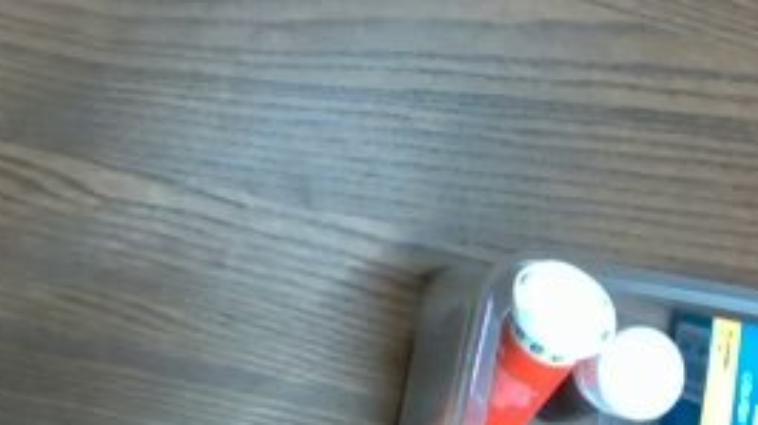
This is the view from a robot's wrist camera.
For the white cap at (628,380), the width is 3cm.
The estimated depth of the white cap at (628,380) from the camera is 29cm.
